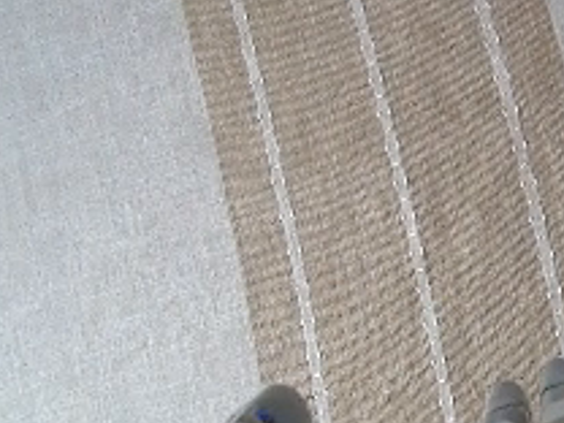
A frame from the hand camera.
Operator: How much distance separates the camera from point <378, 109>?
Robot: 54.6 cm
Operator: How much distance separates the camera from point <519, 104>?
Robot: 49.4 cm
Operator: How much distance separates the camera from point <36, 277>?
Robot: 66.6 cm
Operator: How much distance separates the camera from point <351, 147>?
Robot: 55.1 cm
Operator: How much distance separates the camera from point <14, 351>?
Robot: 66.2 cm
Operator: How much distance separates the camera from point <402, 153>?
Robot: 53.1 cm
